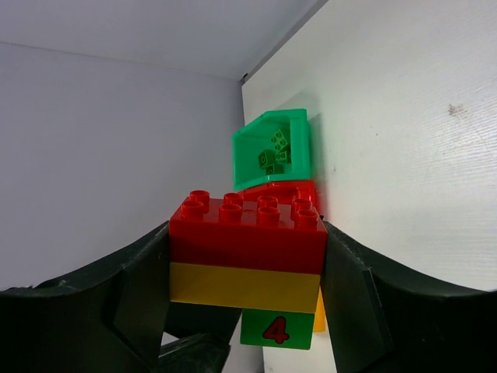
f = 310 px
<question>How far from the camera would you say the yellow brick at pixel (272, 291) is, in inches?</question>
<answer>5 in.</answer>
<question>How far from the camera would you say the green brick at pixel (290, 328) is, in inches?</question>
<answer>5 in.</answer>
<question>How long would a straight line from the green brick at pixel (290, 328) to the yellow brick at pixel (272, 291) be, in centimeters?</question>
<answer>2 cm.</answer>
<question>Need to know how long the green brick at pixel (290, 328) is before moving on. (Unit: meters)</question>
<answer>0.03 m.</answer>
